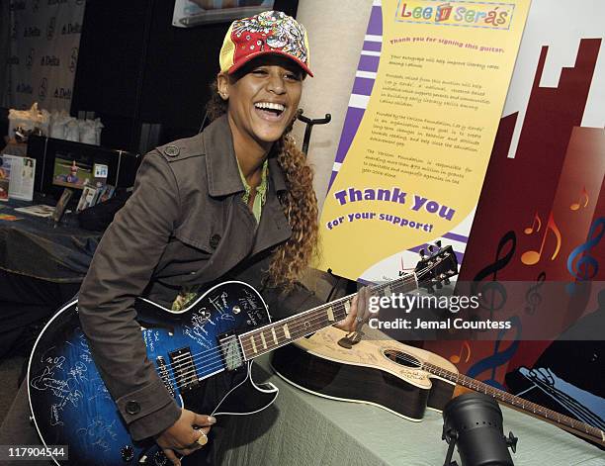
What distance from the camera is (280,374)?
2018 mm

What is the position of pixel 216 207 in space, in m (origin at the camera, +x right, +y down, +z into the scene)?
(-0.25, -0.07, 1.52)

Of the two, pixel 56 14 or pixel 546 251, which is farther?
pixel 56 14

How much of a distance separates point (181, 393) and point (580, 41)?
6.86ft

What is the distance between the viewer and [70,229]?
3.41 metres

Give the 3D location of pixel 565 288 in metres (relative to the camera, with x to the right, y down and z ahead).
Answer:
(1.12, 0.23, 2.25)

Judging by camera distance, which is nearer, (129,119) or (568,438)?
(568,438)

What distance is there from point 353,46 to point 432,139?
2.45ft

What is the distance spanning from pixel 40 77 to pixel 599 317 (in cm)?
697

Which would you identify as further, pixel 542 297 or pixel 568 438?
pixel 542 297

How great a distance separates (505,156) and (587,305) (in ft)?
2.43

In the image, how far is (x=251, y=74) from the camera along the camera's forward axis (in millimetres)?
1558

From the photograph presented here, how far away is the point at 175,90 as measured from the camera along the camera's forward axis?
483 centimetres

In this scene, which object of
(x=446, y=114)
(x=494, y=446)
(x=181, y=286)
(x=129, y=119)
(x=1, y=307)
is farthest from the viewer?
(x=129, y=119)

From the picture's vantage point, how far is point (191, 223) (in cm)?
145

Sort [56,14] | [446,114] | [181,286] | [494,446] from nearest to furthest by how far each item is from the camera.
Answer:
1. [494,446]
2. [181,286]
3. [446,114]
4. [56,14]

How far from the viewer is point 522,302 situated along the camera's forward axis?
7.86 feet

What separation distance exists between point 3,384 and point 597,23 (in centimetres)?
351

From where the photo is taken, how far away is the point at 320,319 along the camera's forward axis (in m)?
1.74

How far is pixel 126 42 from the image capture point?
557 centimetres

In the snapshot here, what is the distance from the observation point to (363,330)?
2365mm

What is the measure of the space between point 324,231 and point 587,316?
1.19 meters

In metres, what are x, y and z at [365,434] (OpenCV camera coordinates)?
(0.20, 0.63, 1.67)
